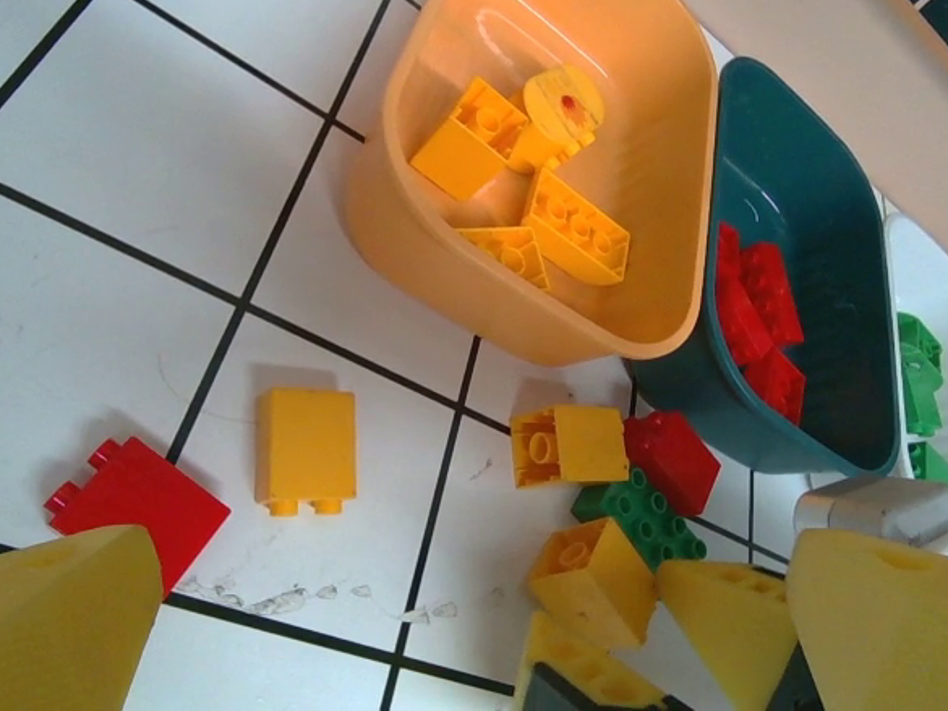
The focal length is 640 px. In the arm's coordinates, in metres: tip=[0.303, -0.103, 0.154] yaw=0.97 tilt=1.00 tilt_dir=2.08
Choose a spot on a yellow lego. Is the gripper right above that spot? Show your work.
Yellow lego: pixel (307, 426)
Spot straight below the gripper: (212, 577)
Offset right in the image ≈ 0.021 m
Offset up in the image ≈ 0.049 m
Image right, in the arm's axes = (cos(yaw), sin(yaw)) = (cos(0.97), sin(0.97)) = (0.565, 0.825)
Image up, in the arm's axes = (-sin(yaw), cos(yaw)) = (-0.825, 0.565)
Move = offset right · image right + offset up · image up = 0.021 · (0.565, 0.825) + 0.049 · (-0.825, 0.565) = (-0.029, 0.045) m
New position = tip + move = (0.303, -0.103) + (-0.029, 0.045) = (0.274, -0.058) m
Distance to move = √((-0.029)² + 0.045²) = 0.054 m
Lined up (within 0.02 m)? 0.054 ≥ 0.02, so no
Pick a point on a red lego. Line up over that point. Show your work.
Red lego: pixel (136, 488)
Spot straight below the gripper: (212, 577)
Offset right in the image ≈ -0.029 m
Offset up in the image ≈ 0.024 m
Image right, in the arm's axes = (cos(yaw), sin(yaw)) = (cos(0.97), sin(0.97)) = (0.565, 0.825)
Image up, in the arm's axes = (-sin(yaw), cos(yaw)) = (-0.825, 0.565)
Move = offset right · image right + offset up · image up = -0.029 · (0.565, 0.825) + 0.024 · (-0.825, 0.565) = (-0.036, -0.010) m
New position = tip + move = (0.303, -0.103) + (-0.036, -0.010) = (0.267, -0.113) m
Distance to move = √((-0.036)² + (-0.010)²) = 0.037 m
Lined up to begin with (within 0.02 m)? 0.037 ≥ 0.02, so no
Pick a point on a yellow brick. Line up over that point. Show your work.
Yellow brick: pixel (561, 442)
Spot straight below the gripper: (212, 577)
Offset right in the image ≈ 0.121 m
Offset up in the image ≈ 0.053 m
Image right, in the arm's axes = (cos(yaw), sin(yaw)) = (cos(0.97), sin(0.97)) = (0.565, 0.825)
Image up, in the arm's axes = (-sin(yaw), cos(yaw)) = (-0.825, 0.565)
Move = offset right · image right + offset up · image up = 0.121 · (0.565, 0.825) + 0.053 · (-0.825, 0.565) = (0.025, 0.130) m
New position = tip + move = (0.303, -0.103) + (0.025, 0.130) = (0.328, 0.027) m
Distance to move = √(0.025² + 0.130²) = 0.132 m
Lined up to begin with (within 0.02 m)? 0.132 ≥ 0.02, so no
